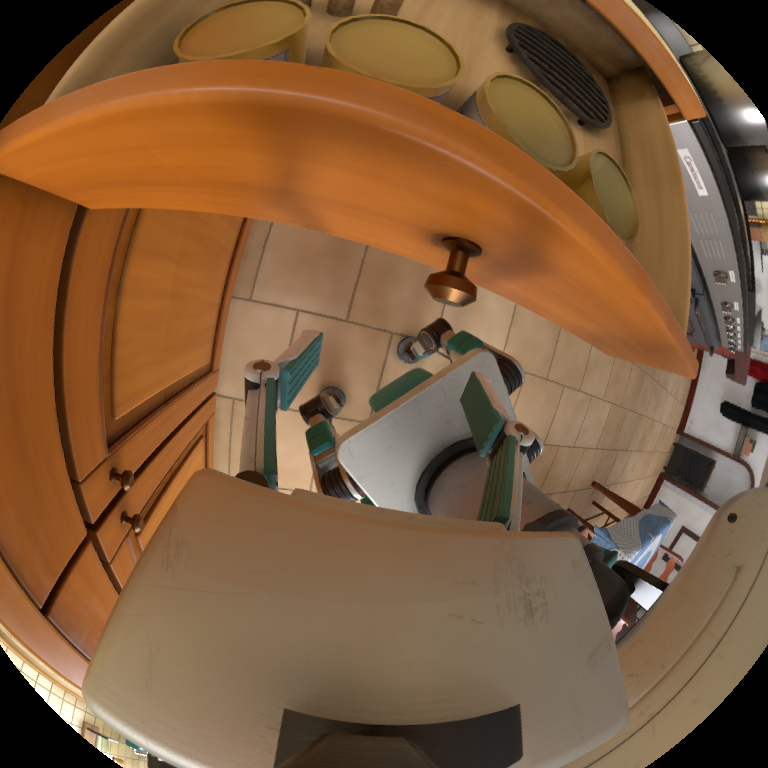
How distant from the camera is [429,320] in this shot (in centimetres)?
97.6

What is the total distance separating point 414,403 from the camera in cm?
41.6

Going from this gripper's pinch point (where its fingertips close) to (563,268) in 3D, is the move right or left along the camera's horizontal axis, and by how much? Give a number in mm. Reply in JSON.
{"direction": "right", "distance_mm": 79}

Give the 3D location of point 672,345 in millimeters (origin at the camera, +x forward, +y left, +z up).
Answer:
(120, -202, 27)

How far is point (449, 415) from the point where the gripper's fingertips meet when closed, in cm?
28.9

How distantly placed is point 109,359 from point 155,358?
4.58 inches

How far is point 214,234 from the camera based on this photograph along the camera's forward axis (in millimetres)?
428

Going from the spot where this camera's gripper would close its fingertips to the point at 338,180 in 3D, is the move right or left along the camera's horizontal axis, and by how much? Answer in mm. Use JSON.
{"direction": "left", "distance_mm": 24}

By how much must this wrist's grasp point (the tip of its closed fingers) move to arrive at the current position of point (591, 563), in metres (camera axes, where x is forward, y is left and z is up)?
(0.032, -0.224, -0.204)

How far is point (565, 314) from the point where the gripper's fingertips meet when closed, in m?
0.146

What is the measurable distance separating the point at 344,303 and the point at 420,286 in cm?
27.4

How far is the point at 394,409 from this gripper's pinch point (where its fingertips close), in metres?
0.242

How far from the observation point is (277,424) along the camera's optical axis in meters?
0.925

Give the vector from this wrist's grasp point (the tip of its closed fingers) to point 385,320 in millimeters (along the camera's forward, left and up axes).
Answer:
(763, 1, 211)

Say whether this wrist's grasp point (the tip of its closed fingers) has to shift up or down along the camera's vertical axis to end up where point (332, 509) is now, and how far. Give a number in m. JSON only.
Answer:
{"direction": "down", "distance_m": 0.029}

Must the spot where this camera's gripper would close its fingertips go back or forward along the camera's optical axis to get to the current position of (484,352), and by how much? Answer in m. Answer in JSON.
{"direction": "forward", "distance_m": 0.255}

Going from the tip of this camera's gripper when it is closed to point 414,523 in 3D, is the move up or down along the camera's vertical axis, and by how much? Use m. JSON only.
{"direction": "down", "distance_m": 0.033}

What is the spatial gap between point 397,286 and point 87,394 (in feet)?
2.925

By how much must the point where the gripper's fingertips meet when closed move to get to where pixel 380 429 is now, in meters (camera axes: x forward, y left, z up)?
(0.240, 0.012, -0.072)

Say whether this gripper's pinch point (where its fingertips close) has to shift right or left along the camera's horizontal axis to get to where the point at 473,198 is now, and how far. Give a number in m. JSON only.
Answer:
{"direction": "right", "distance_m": 0.025}
